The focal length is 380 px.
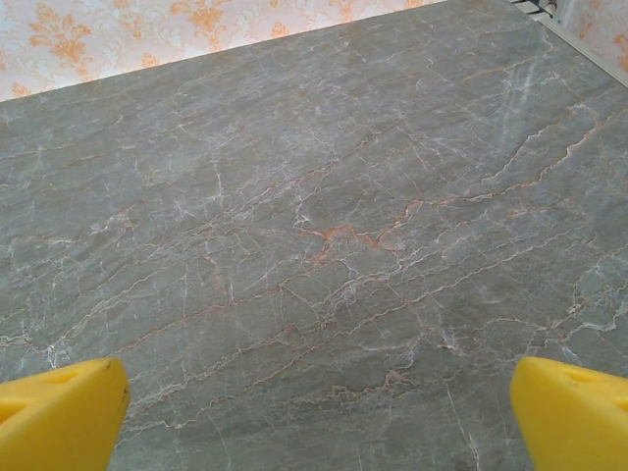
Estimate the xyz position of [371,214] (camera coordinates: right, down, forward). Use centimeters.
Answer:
(3.0, -1.0, 21.4)

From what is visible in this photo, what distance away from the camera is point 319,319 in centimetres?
17.9

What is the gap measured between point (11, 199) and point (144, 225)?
122 mm

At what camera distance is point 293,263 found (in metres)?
0.201

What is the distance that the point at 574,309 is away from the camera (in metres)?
0.163

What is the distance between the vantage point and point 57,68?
0.394 metres

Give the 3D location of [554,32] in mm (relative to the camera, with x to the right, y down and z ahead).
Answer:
(192, -162, 308)

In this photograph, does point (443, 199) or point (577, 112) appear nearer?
point (443, 199)

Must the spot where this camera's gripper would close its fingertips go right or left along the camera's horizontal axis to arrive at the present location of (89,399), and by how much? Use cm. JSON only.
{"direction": "left", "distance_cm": 4.9}

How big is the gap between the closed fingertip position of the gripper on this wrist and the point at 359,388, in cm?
7.1

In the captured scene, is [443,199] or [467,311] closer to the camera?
[467,311]

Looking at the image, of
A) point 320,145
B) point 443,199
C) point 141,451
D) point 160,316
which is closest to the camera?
point 141,451

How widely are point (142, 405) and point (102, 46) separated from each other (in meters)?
0.374

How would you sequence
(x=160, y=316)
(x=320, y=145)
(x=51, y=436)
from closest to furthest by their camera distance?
(x=51, y=436), (x=160, y=316), (x=320, y=145)

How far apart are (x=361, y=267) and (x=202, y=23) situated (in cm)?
33.0

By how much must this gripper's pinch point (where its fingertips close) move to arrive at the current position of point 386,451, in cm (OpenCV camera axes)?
(2.5, 4.6, 4.7)

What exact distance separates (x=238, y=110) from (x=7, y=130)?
222 millimetres

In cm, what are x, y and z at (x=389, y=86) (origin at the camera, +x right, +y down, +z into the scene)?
(5.4, -11.2, 29.3)

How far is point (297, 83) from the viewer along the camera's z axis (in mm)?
316

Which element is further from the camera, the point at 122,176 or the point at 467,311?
the point at 122,176

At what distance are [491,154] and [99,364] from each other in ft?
0.737

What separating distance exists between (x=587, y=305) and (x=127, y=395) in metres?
0.177

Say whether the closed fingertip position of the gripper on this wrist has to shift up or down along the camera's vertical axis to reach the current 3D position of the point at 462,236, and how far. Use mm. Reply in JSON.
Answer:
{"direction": "up", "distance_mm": 33}

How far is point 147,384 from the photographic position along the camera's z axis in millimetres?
171

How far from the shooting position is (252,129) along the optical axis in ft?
0.935

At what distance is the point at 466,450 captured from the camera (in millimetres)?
137

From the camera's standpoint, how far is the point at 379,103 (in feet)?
0.922
